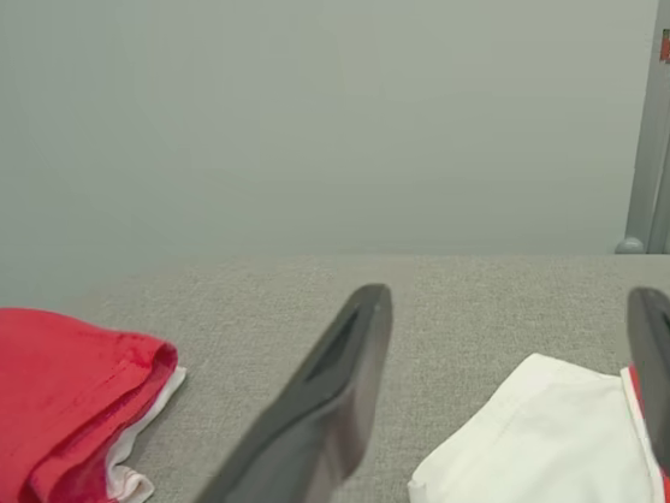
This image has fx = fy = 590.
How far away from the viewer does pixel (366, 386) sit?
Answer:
I'd estimate 8.9 cm.
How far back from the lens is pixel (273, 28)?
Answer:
Depth: 68.2 cm.
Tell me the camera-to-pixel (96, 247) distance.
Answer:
Approximately 85.7 cm.
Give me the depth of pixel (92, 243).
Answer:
Around 85.7 cm.
